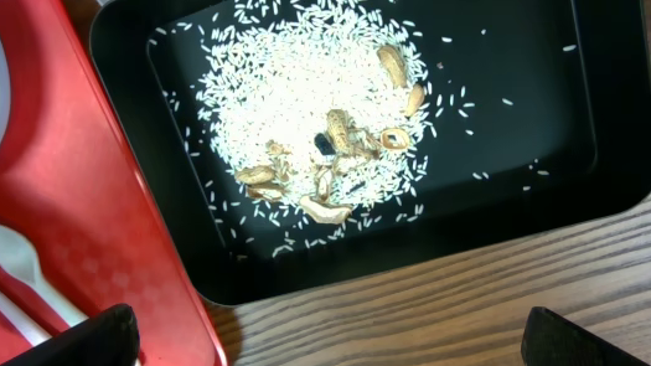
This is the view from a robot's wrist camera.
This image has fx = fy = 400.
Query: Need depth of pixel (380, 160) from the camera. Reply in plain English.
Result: Seen from the camera, pixel (380, 160) lies at a depth of 9.9 inches.
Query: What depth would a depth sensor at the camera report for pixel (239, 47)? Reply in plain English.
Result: In camera coordinates, pixel (239, 47) has a depth of 9.6 inches.
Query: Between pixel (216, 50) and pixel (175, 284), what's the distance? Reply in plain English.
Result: A string stretched from pixel (216, 50) to pixel (175, 284) would measure 6.6 inches.
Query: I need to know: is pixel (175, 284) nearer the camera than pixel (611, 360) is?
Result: no
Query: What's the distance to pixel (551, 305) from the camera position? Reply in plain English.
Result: From the lens, pixel (551, 305) is about 10.6 inches away.
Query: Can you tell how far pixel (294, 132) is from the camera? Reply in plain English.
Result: Pixel (294, 132) is at a depth of 9.9 inches.
